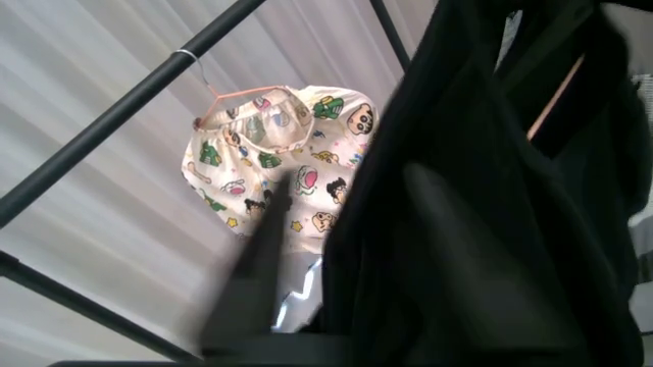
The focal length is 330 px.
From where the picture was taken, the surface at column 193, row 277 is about 120 centimetres away.
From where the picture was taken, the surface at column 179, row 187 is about 110 centimetres away.
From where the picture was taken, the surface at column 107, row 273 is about 103 centimetres away.
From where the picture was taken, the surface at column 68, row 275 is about 97 centimetres away.
